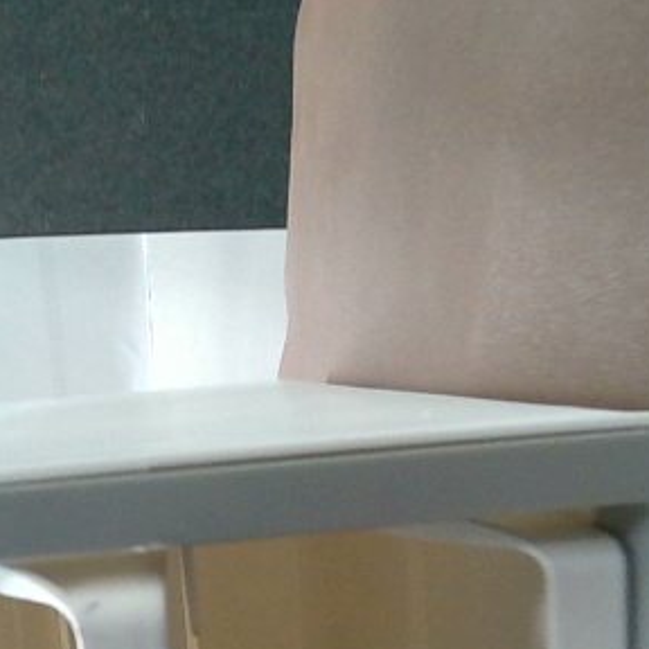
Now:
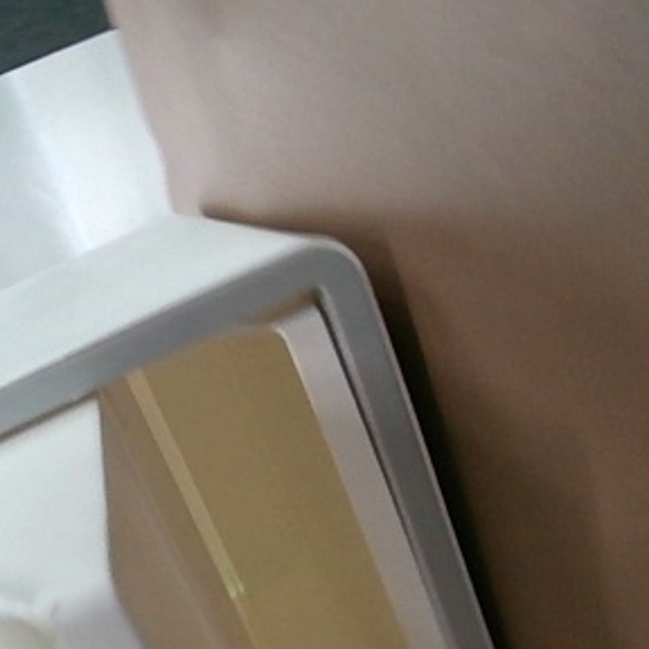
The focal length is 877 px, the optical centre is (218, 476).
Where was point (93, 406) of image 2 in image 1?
[174, 572]
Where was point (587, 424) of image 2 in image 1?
out of view
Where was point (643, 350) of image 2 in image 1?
out of view
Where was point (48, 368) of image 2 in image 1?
[115, 471]
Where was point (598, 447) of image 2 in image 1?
out of view
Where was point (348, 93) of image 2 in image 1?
out of view
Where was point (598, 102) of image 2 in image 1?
out of view
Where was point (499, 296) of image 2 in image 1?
out of view
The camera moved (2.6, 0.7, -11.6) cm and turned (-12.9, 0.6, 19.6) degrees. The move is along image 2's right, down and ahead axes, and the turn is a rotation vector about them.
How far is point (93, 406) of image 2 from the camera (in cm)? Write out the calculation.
Match in image 1: (174, 572)
Lens distortion: small
Without the rotation = (174, 572) rotated by (12.9, -0.6, -19.6) degrees = (166, 388)
Parallax in x = 166 - 93 = 73 px
Pixels from centre = 166 - 218 = -52 px
Depth = (focal length × move right - pixels from centre × move ahead) / parallax = (877 × 2.6 - (-52) × (-11.6)) / 73 = (2280.2 - 603.2) / 73 = 1677 / 73 = 23.0 cm
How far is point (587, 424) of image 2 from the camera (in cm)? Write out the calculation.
Match in image 1: out of view, so can't triangulate
Depth ≈ 16.7 cm
